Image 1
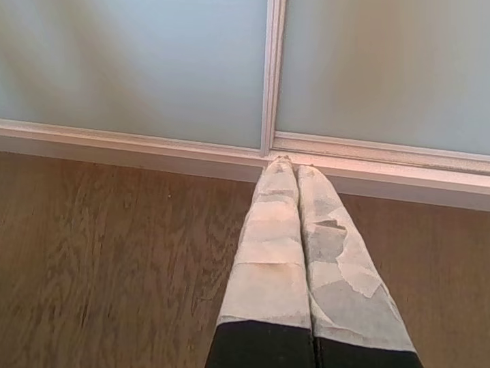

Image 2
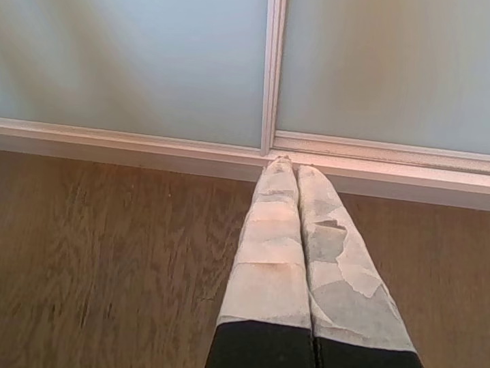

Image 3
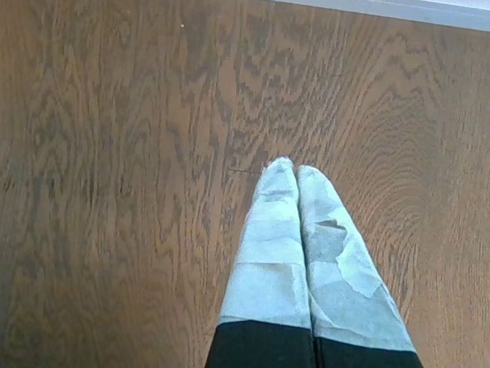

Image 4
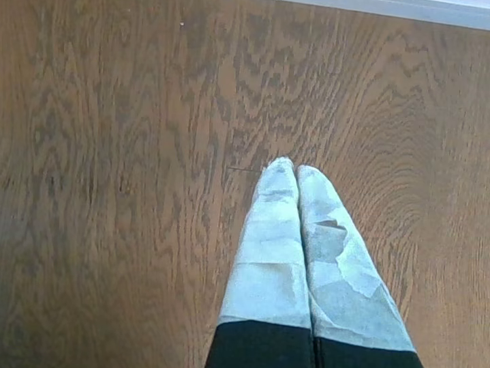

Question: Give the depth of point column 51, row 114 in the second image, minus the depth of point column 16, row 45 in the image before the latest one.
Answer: 6.7 inches.

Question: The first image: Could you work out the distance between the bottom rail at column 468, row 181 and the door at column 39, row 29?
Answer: 26.7 inches.

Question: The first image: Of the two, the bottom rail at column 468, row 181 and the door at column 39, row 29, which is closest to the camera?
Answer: The door.

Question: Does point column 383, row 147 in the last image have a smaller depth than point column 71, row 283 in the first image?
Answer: Yes.

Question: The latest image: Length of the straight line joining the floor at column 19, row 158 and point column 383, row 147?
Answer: 18.7 inches.

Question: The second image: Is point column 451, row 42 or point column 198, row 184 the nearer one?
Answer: Point column 451, row 42.

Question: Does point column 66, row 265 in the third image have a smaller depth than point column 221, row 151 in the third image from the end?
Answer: Yes.

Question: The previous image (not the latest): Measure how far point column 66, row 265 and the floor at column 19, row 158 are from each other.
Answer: 6.0 inches.

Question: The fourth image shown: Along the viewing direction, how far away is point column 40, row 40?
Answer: 22.5 inches.

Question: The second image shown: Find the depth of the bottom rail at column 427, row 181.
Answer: 28.7 inches.

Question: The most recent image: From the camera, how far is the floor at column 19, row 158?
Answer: 22.6 inches.

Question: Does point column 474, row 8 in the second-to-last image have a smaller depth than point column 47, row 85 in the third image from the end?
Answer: Yes.

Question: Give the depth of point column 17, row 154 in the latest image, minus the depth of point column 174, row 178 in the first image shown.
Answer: -9.2 inches.

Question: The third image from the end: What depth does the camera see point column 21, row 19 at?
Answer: 22.0 inches.

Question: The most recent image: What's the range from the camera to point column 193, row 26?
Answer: 22.4 inches.

